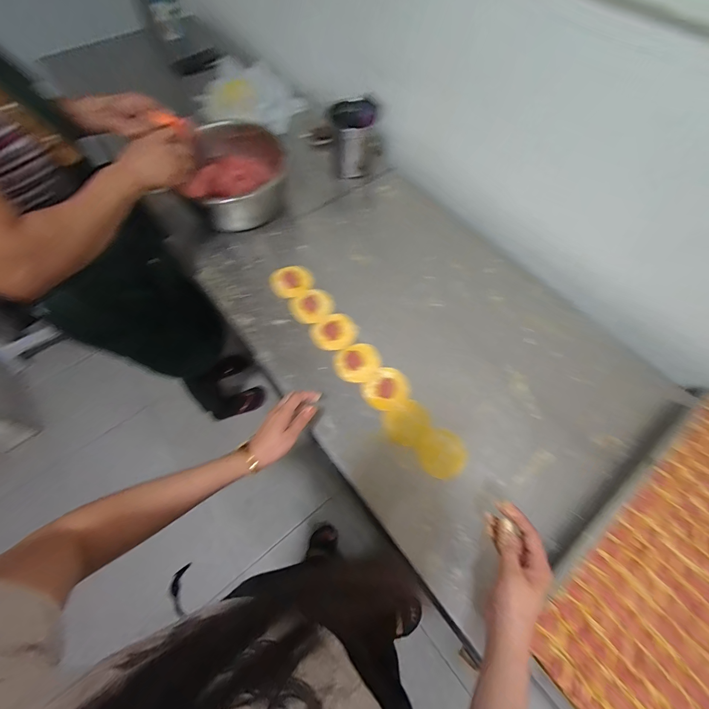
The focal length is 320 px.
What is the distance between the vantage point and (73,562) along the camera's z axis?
309mm

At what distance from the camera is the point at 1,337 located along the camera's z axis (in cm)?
123.5

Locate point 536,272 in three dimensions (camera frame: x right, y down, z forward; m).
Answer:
(0.442, -0.200, 0.788)

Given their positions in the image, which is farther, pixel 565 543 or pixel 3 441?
pixel 3 441

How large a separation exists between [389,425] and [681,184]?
0.71 metres

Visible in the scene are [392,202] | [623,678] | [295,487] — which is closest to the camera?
[623,678]

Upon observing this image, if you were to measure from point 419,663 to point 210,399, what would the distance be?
1189 mm

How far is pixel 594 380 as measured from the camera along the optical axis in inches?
26.27

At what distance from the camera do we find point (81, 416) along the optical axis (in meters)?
1.25

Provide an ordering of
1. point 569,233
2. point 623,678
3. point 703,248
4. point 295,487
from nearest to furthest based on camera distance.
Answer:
point 623,678, point 703,248, point 569,233, point 295,487

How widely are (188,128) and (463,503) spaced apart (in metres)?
0.81

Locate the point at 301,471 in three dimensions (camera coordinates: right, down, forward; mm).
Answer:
(-206, 453, 1254)

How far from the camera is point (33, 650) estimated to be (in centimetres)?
17.6

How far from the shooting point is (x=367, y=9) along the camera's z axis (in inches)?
49.69

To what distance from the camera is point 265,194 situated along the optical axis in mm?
715

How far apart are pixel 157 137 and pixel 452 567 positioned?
32.84 inches

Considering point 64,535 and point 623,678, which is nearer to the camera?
point 64,535

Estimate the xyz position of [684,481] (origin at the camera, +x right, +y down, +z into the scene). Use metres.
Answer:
(0.527, 0.204, 0.517)

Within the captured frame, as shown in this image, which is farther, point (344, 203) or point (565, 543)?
point (344, 203)

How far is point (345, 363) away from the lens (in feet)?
2.05

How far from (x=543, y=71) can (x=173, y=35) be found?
1.15 m

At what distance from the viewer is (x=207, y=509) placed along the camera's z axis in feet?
3.81

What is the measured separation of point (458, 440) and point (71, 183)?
0.75 metres
